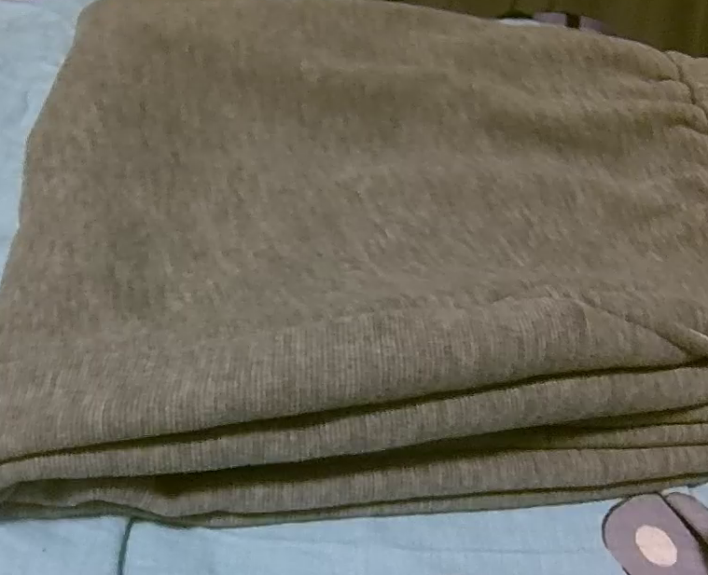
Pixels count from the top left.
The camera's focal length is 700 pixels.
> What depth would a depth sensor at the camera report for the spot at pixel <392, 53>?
28.6 cm
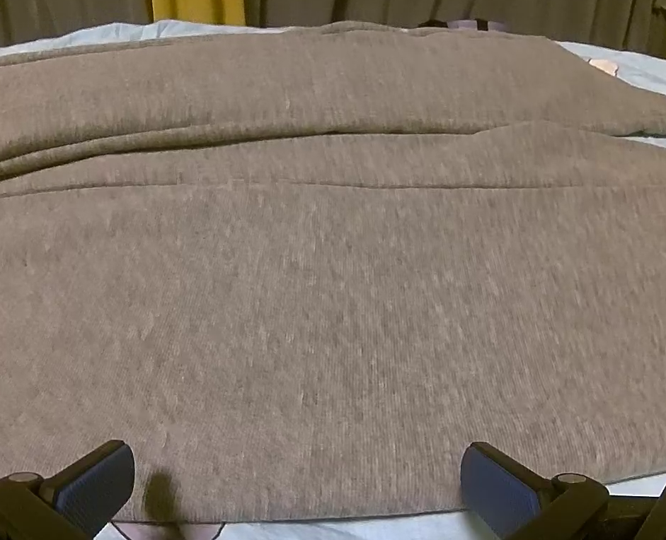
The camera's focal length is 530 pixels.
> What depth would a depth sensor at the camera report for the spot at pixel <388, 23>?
114.4 cm
